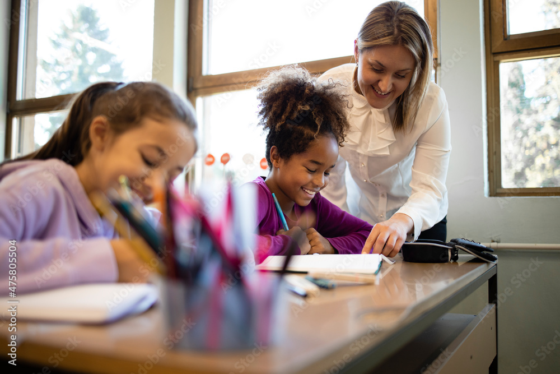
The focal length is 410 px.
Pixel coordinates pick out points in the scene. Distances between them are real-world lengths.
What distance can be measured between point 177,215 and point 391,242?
2.58 ft

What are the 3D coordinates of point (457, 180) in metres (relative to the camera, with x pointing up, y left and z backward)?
(0.03, -0.85, -1.93)

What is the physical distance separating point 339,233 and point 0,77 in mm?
3396

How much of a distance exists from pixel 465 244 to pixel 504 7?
1.55m

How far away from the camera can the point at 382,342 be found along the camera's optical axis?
1.23 feet

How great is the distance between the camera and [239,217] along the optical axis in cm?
31

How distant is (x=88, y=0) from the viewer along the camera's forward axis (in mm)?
3268

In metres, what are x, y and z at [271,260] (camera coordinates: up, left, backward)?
(-0.15, 0.02, -0.83)

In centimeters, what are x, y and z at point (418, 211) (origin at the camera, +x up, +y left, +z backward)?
(-7, -41, -121)

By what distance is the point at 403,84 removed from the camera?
1280 millimetres

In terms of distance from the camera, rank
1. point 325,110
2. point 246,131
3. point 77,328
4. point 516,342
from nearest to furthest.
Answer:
point 77,328
point 325,110
point 516,342
point 246,131

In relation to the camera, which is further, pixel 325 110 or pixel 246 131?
pixel 246 131

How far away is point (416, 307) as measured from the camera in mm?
475

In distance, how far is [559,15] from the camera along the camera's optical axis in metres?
1.88

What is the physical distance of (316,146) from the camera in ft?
4.06

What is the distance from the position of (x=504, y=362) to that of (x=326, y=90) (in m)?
1.47

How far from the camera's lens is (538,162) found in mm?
1895

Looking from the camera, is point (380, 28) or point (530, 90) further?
point (530, 90)

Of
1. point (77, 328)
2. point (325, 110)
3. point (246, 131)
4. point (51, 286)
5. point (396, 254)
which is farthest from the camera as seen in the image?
point (246, 131)

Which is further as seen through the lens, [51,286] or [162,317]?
[51,286]

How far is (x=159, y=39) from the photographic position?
2686 millimetres

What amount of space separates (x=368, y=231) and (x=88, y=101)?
884mm

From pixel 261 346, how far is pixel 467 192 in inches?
72.5
